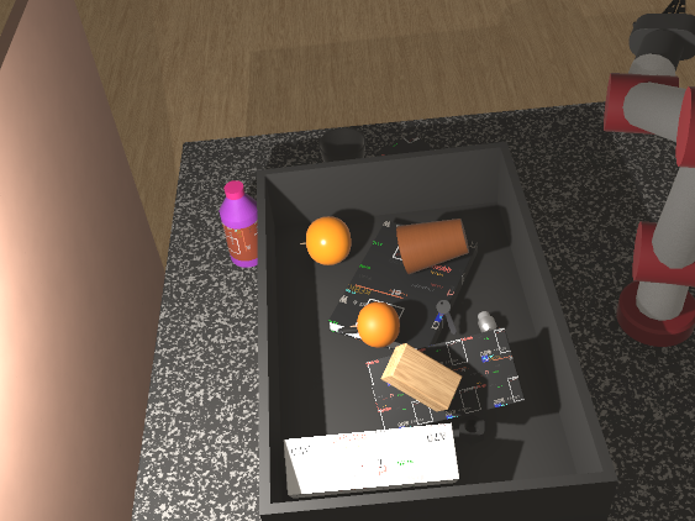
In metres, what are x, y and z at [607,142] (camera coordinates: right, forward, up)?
(0.456, 1.566, 0.207)

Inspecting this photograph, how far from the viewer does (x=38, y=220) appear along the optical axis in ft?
3.983

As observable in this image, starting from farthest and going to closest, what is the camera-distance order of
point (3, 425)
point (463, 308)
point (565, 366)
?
point (463, 308) > point (565, 366) > point (3, 425)

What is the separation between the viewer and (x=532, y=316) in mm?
1296

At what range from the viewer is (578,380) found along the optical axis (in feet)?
3.559

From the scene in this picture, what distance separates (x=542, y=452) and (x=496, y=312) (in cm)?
23.8

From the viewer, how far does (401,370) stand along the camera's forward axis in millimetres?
1093

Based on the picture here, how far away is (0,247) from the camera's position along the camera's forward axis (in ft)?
3.538

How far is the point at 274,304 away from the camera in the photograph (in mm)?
1324

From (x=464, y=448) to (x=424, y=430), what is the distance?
102mm

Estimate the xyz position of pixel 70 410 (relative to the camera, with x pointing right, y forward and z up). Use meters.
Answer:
(-0.407, 1.280, -0.221)

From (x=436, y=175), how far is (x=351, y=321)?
0.295 meters

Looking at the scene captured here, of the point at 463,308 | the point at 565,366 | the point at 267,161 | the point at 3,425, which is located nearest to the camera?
the point at 3,425

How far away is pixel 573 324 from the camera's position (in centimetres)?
129.7

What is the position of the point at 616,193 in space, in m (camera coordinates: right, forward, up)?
(0.444, 1.477, 0.111)

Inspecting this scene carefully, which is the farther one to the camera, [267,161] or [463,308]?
[267,161]

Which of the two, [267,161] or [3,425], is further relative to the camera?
[267,161]

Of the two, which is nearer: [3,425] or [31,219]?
[3,425]

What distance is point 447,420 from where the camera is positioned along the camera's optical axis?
1.196 m

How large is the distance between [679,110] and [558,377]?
1.256 ft

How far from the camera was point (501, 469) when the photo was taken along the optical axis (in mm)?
1140

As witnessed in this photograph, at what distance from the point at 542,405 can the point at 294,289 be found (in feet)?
1.368

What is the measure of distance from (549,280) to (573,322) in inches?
5.15
